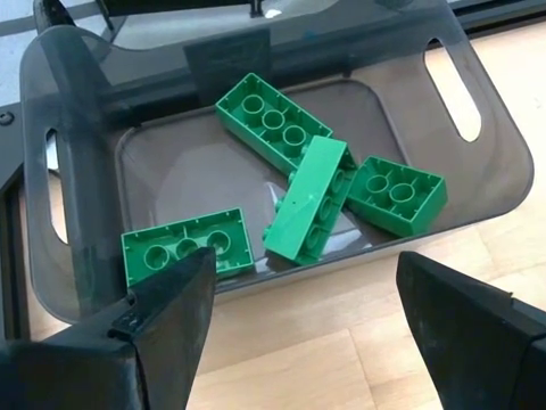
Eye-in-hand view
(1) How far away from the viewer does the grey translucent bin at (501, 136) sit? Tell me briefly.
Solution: I'd estimate 6.1 inches.
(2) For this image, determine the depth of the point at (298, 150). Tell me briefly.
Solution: I'd estimate 8.3 inches.
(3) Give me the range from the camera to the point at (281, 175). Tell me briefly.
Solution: About 9.0 inches from the camera.
